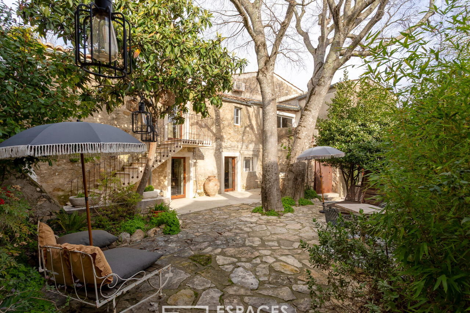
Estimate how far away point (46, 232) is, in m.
2.693
